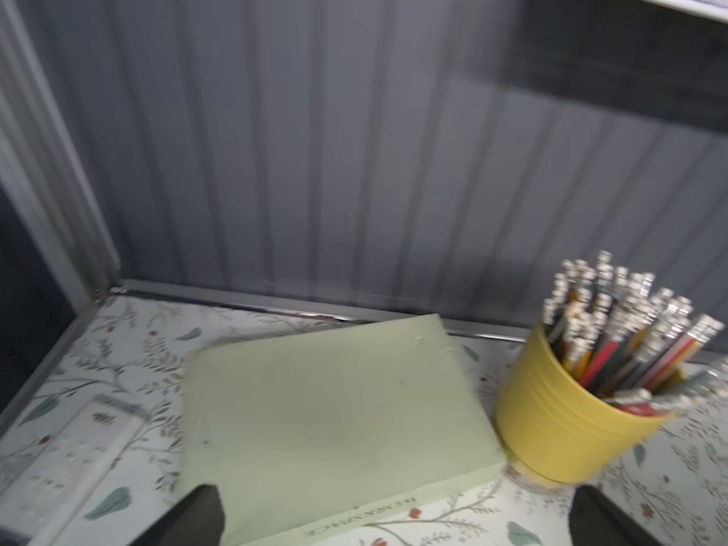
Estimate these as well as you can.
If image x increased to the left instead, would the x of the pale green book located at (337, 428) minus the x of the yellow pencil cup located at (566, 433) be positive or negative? positive
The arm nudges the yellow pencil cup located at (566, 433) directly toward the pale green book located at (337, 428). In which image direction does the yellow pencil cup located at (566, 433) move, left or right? left
